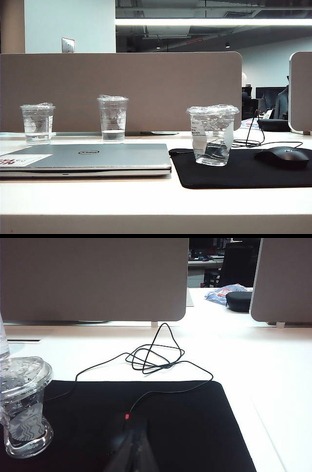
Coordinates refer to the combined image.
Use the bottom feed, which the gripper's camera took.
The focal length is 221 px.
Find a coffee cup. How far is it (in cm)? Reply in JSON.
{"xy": [24, 406], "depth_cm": 24.0}
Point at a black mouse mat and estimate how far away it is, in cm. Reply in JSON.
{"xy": [195, 428], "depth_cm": 31.8}
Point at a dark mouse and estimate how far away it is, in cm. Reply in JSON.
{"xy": [119, 433], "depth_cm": 27.6}
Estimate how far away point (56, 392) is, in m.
0.402
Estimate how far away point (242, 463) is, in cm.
26.8
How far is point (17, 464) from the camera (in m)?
0.268
